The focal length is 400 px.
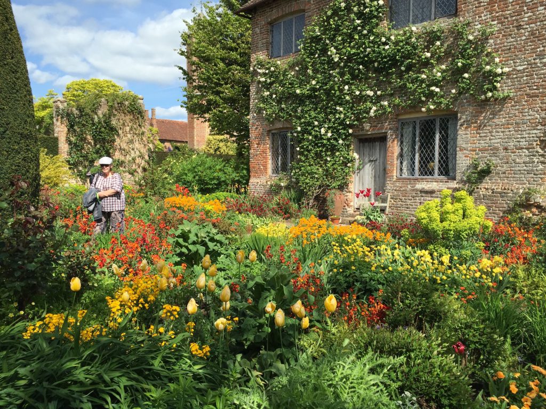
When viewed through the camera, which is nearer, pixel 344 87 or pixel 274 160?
pixel 344 87

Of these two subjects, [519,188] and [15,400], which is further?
[519,188]

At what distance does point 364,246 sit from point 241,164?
11234mm

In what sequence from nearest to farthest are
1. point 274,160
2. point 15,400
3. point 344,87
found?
1. point 15,400
2. point 344,87
3. point 274,160

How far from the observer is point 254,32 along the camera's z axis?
14461mm

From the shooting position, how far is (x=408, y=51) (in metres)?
10.3

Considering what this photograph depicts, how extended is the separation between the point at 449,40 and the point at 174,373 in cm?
1014

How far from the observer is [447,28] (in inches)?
388

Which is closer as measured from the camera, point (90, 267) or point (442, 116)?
point (90, 267)

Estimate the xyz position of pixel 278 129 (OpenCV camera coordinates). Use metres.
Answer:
(0.19, -2.56, 13.77)

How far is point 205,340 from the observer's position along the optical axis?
10.6 ft

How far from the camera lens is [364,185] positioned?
469 inches

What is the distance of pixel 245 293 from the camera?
12.1 feet

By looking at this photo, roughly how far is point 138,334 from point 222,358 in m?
0.65

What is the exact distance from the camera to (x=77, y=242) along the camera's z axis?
16.5 feet

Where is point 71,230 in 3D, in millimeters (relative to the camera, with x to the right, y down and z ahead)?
(-2103, 276, 4207)

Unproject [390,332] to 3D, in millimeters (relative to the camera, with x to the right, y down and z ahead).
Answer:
(981, 1071, 3377)

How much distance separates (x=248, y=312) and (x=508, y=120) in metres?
8.46

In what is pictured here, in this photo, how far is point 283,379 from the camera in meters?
2.61

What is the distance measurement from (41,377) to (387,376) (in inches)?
86.4

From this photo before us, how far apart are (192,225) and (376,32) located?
8.11 meters

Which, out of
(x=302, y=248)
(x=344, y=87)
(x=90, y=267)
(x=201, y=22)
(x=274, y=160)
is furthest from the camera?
(x=201, y=22)

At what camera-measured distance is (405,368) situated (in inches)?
114
